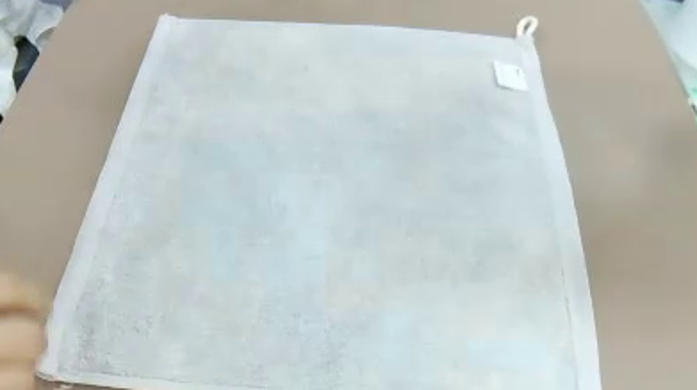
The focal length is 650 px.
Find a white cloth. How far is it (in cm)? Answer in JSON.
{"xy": [328, 219], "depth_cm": 42.6}
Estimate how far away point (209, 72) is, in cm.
51.5
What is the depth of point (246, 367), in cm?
36.7
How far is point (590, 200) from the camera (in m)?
0.435
